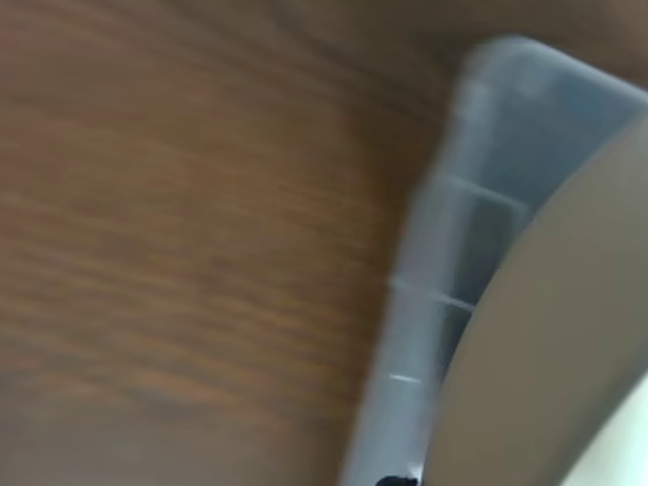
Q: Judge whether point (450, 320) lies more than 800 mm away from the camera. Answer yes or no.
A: No
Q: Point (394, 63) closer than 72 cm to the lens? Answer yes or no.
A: Yes
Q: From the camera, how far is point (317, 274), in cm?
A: I'd say 37.8 cm.
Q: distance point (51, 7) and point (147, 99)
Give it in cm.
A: Approximately 7.0 cm.
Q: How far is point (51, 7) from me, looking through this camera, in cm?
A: 38.3 cm.
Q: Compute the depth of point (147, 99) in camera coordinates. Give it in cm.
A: Depth: 38.1 cm.
